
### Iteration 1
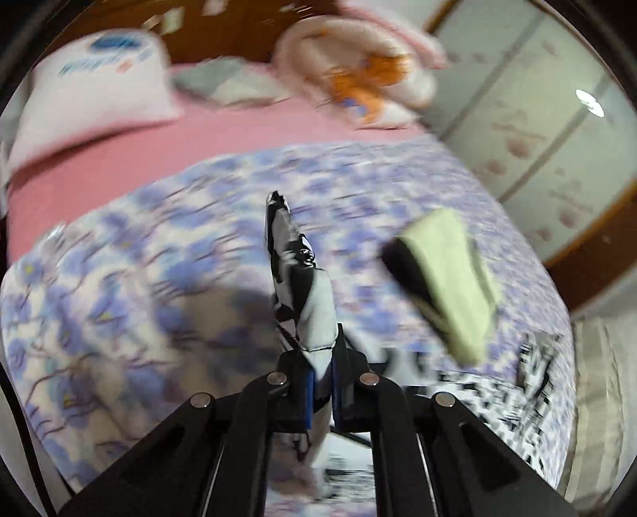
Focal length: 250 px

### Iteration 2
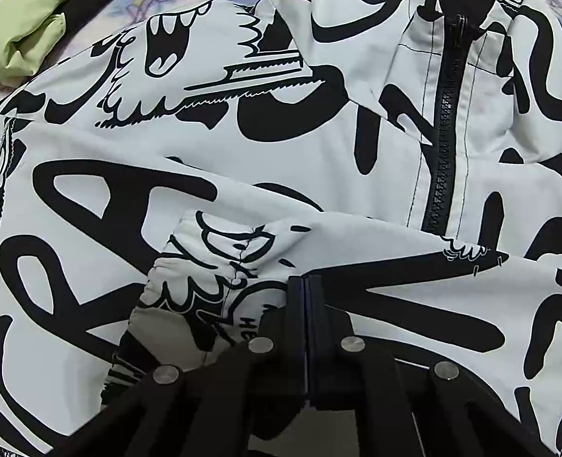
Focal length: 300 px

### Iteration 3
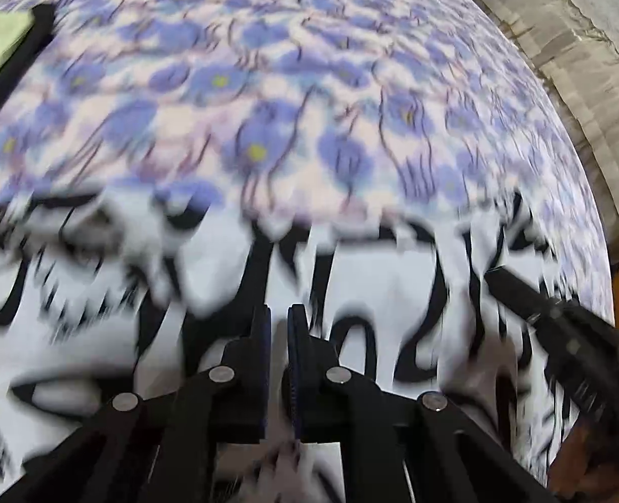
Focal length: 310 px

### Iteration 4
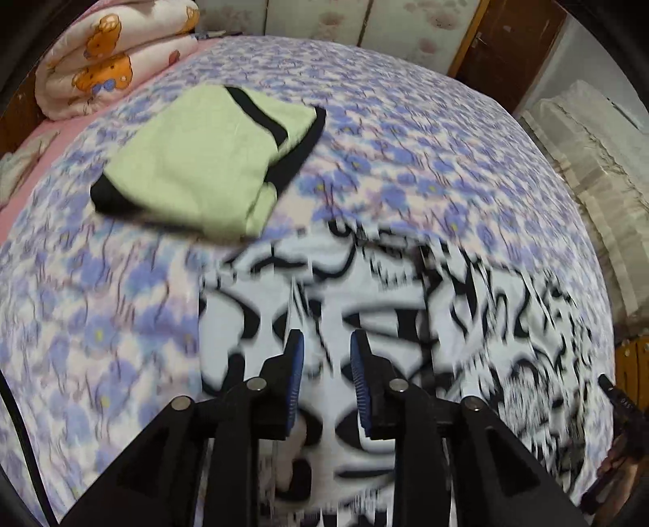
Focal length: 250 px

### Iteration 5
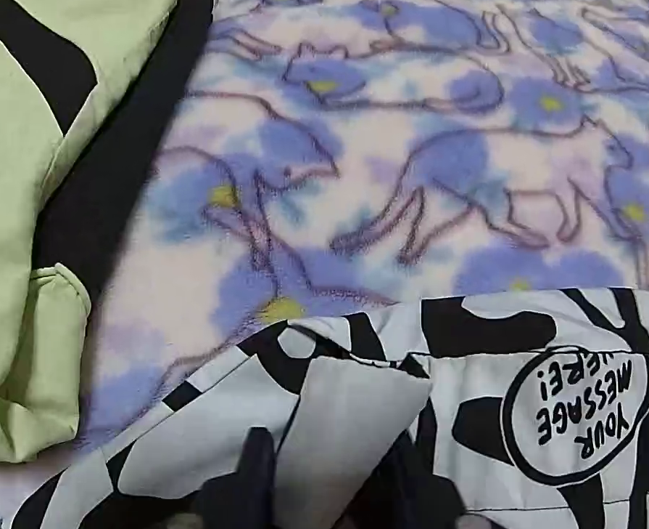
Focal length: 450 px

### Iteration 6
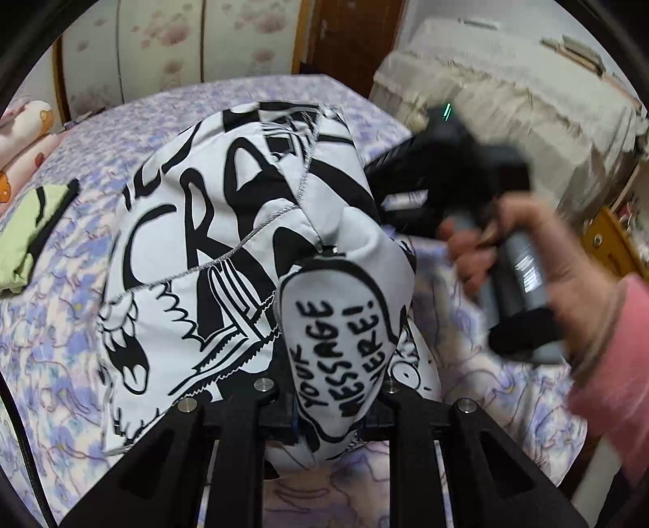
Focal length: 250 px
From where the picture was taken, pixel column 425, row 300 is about 280 mm away.
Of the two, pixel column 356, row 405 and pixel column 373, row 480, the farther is pixel column 373, row 480.
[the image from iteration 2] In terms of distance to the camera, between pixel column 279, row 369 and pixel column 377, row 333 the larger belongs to pixel column 377, row 333.
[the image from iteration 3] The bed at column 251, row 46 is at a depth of 219 mm.
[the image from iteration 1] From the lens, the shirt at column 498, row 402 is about 335 mm away.
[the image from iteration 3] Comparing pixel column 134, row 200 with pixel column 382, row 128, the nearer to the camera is pixel column 134, row 200.
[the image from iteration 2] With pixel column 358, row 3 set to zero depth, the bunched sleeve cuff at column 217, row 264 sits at -38 mm.
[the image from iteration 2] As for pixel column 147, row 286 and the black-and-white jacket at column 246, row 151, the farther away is the black-and-white jacket at column 246, row 151.
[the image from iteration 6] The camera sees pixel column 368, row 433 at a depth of 68 mm.
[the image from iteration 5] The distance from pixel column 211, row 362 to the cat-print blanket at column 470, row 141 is 139 mm.
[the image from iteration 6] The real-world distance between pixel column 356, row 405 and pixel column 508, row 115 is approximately 1164 mm.
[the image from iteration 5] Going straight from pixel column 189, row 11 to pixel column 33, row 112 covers 101 mm.
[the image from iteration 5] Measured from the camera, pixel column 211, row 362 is 128 mm away.
